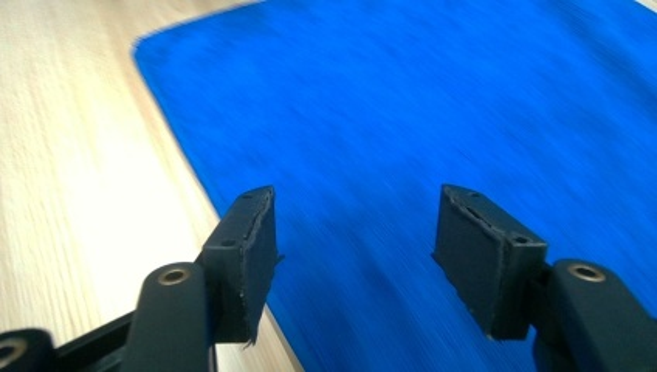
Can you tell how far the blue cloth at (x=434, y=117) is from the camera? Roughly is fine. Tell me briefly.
The blue cloth at (x=434, y=117) sits about 7 inches away.
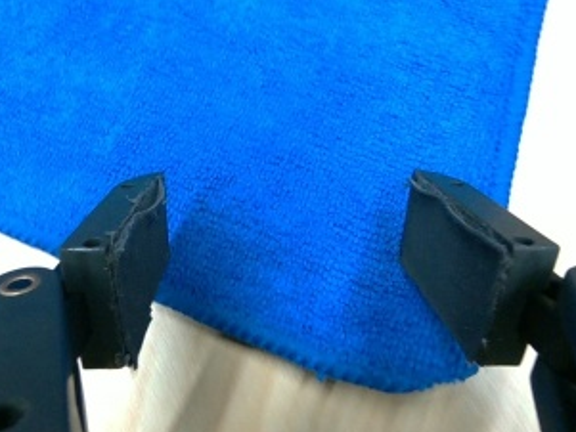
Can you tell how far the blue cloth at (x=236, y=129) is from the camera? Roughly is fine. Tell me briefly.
The blue cloth at (x=236, y=129) sits about 5 inches away.
